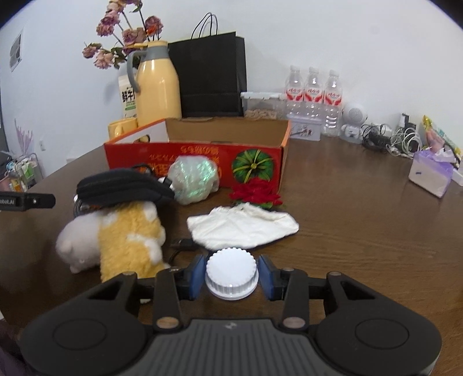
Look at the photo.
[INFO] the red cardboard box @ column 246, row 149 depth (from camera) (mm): 282
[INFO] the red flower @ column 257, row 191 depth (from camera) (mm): 256
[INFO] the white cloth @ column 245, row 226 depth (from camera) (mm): 217
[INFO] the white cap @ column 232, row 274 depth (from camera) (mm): 126
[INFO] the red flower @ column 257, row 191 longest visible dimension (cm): 6.0
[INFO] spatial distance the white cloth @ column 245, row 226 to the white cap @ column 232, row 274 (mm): 95
